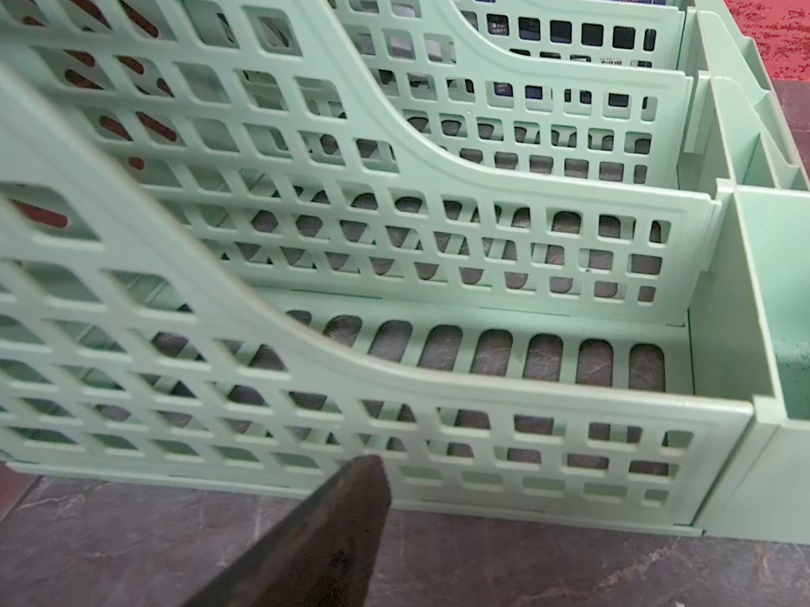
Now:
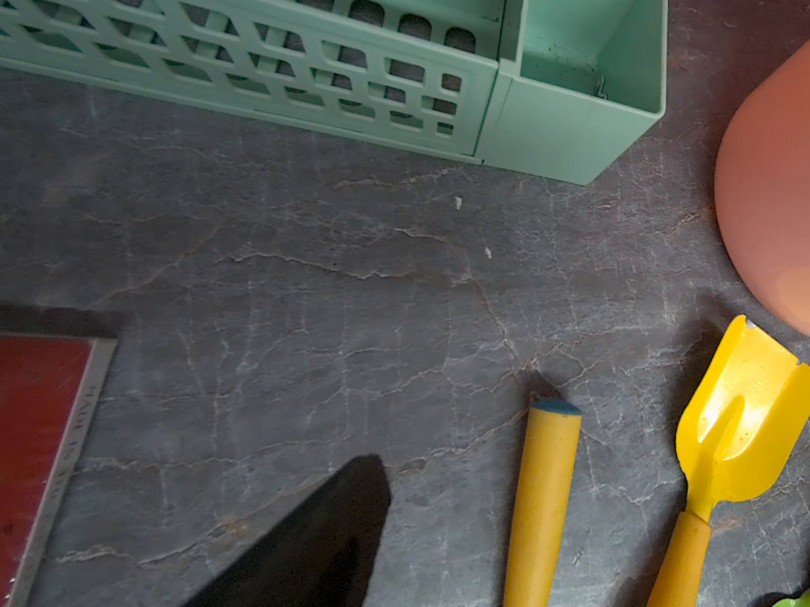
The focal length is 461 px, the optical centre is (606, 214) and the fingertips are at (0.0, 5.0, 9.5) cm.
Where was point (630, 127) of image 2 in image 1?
out of view
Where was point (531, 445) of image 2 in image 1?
out of view
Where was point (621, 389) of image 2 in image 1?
out of view
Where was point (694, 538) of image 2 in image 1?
out of view
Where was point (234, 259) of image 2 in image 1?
out of view
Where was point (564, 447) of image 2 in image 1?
out of view
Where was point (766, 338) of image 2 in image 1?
out of view
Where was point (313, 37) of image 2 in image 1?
[503, 412]
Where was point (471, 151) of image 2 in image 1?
[689, 520]
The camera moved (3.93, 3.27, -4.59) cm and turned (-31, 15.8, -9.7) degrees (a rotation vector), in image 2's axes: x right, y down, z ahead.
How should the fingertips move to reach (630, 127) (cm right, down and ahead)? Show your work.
Same point in image 1: out of view, so can't triangulate
Depth by eye ≈ 20.0 cm
Right of the camera ≈ 1.1 cm
Down from the camera ≈ -3.6 cm
From the fingertips = (right, down, depth) - fingertips = (1.1, -3.6, 20.0) - (0.0, 5.0, 9.5) = (1.1, -8.6, 10.5) cm
Would closing now pinch that exact spot? no
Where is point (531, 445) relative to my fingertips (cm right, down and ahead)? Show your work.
Same point in image 1: out of view, so can't triangulate
Depth by eye ≈ 21.2 cm
Right of the camera ≈ -3.4 cm
Down from the camera ≈ 10.0 cm
From the fingertips = (right, down, depth) - fingertips = (-3.4, 10.0, 21.2) - (0.0, 5.0, 9.5) = (-3.4, 5.0, 11.7) cm
Would closing now pinch that exact spot? no
